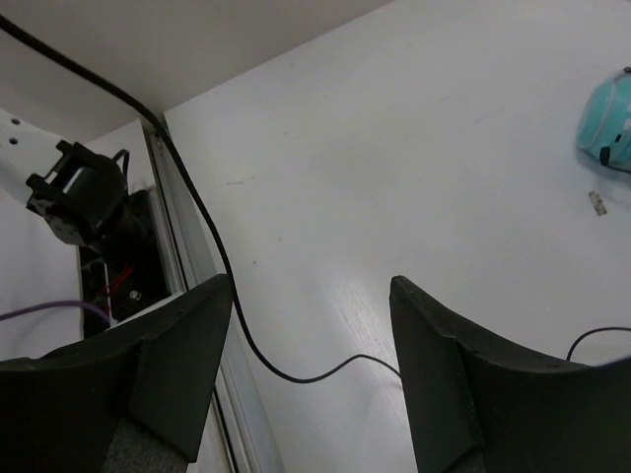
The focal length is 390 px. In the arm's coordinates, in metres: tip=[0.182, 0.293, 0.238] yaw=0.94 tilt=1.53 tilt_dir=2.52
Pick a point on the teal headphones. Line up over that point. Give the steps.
Teal headphones: at (603, 137)
Where the gripper would land: (382, 415)
Gap right in the picture: about 0.244 m
Gap up in the picture: about 0.228 m
Picture right, in the arm's axes = (cos(yaw), sin(yaw)) = (cos(0.94), sin(0.94)) = (0.590, 0.808)
Picture up, in the arm's axes = (-sin(yaw), cos(yaw)) = (-0.808, 0.590)
Move = gap right * picture right + gap up * picture up = 0.244 * (0.590, 0.808) + 0.228 * (-0.808, 0.590) = (-0.040, 0.332) m
Target = tip + move = (0.182, 0.293) + (-0.040, 0.332) = (0.142, 0.625) m
Length of the move = sqrt((-0.040)^2 + 0.332^2) = 0.334 m
Lined up already (within 0.02 m)? 0.334 >= 0.02, so no
